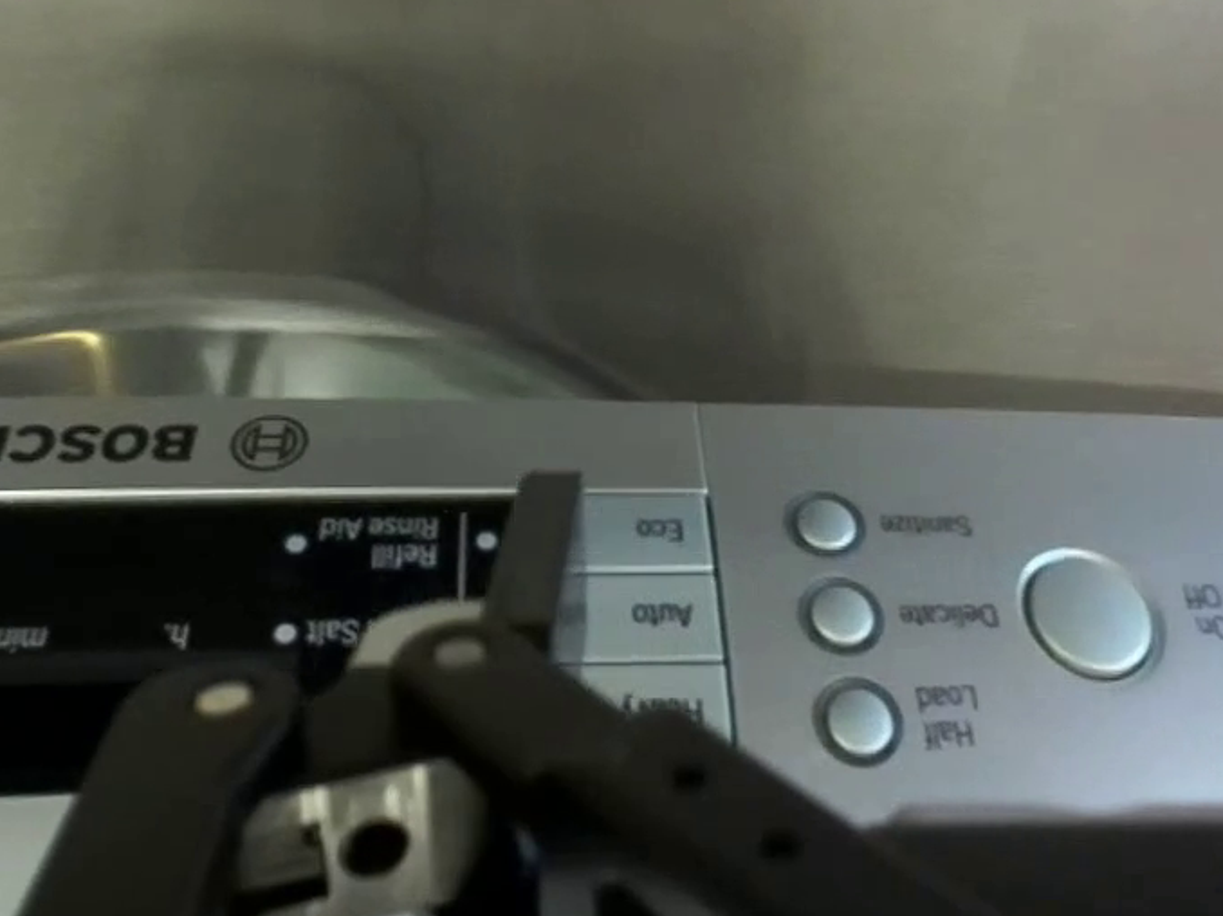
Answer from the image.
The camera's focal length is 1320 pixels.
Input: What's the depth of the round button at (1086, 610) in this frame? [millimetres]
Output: The depth is 212 mm.
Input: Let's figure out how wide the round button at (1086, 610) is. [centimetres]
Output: That'd be about 2.3 cm.
